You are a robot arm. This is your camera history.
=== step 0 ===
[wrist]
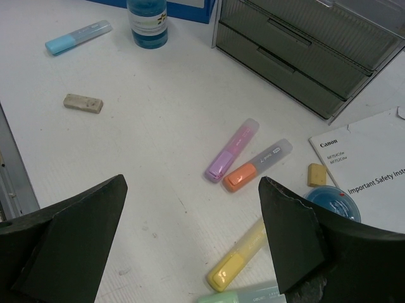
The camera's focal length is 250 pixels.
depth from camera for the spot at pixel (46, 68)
41.1 centimeters.
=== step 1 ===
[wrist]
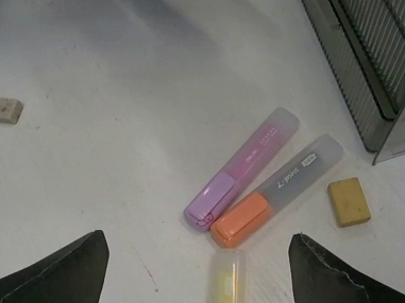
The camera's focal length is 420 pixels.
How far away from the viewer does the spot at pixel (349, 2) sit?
30.3 centimeters.
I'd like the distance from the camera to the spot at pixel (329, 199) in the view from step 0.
27.0 centimeters.
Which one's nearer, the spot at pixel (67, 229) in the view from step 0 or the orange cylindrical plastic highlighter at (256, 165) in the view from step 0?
The spot at pixel (67, 229) in the view from step 0.
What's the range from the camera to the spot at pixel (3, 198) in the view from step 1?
35.0 centimeters.
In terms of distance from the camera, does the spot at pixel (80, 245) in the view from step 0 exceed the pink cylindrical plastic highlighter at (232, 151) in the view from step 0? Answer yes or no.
No.
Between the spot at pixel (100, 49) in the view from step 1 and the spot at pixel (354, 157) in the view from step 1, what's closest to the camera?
The spot at pixel (354, 157) in the view from step 1.
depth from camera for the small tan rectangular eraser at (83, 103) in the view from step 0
37.3 centimeters.
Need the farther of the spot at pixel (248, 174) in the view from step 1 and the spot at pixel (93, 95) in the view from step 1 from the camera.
The spot at pixel (93, 95) in the view from step 1.
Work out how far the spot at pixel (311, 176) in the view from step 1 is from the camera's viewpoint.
31.4 centimeters.
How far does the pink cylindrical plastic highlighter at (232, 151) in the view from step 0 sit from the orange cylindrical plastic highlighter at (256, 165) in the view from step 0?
3.9 centimeters.
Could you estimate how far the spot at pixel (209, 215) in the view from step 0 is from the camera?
32.3 centimeters.
